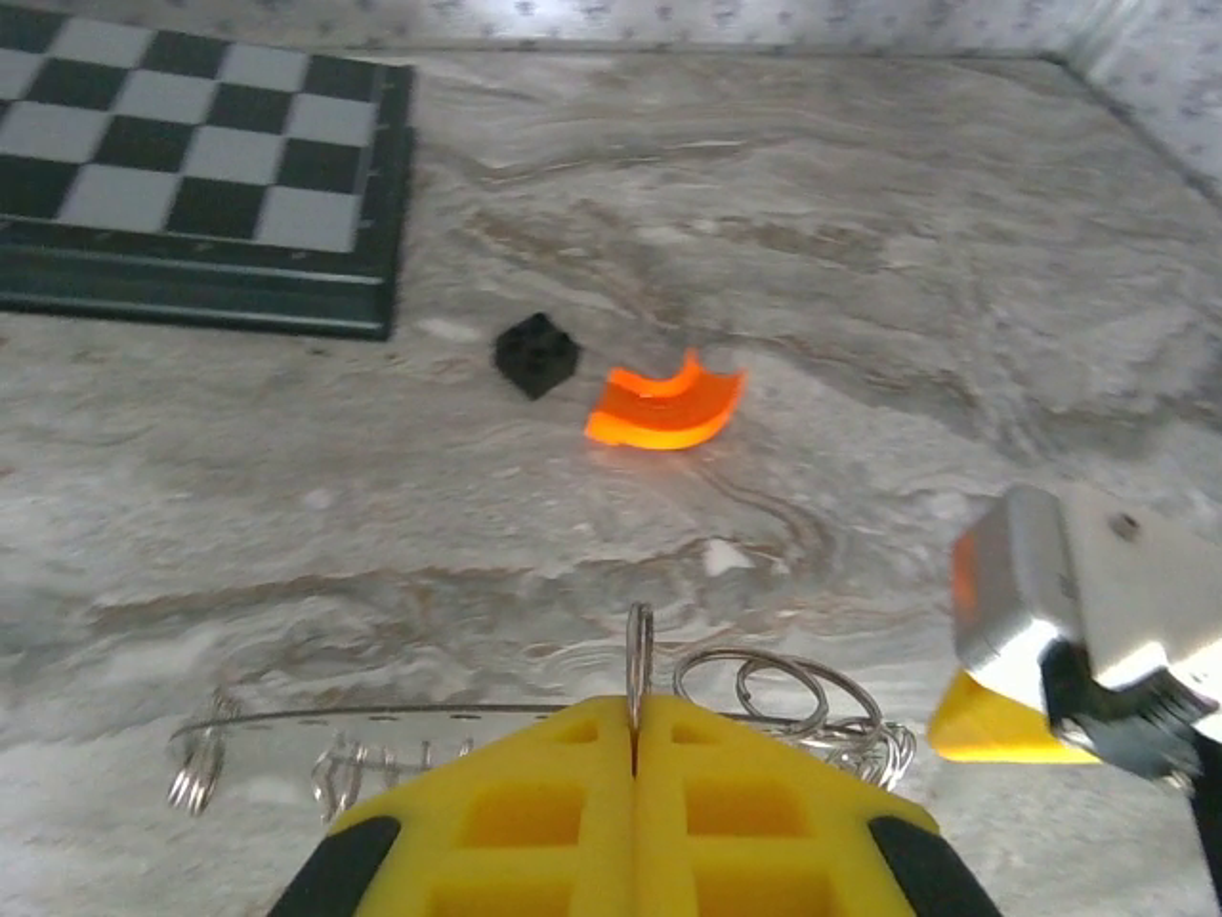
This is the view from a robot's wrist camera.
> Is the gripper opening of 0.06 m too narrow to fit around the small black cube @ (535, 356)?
Nope
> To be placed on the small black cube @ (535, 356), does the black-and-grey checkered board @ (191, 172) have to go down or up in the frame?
Down
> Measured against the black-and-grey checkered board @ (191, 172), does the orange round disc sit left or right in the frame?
Right
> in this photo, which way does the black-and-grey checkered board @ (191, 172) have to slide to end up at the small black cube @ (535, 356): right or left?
Right
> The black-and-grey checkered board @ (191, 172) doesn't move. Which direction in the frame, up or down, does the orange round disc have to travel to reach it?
Up
